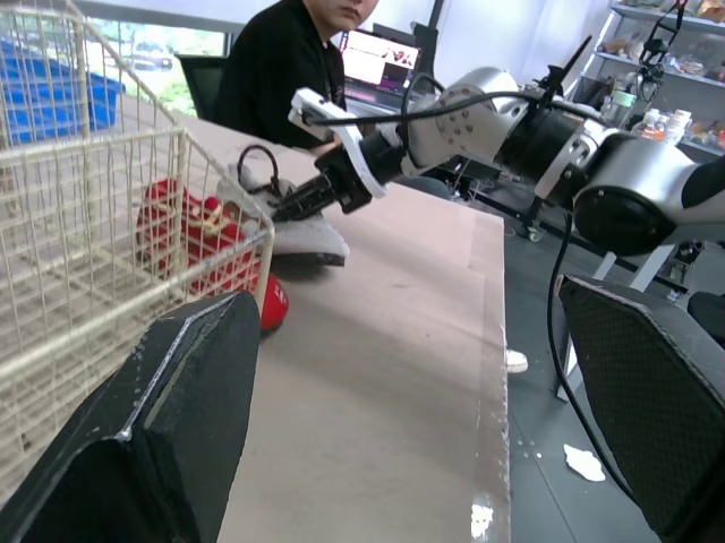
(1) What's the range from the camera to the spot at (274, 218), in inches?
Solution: Close to 16.1 in.
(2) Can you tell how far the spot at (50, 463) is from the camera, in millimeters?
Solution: Roughly 54 mm from the viewpoint.
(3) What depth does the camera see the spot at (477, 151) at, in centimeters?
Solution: Around 35.8 cm.
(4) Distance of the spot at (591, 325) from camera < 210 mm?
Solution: Yep.
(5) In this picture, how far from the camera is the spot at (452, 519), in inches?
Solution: I'd say 9.8 in.
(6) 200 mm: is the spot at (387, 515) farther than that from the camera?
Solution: Yep.
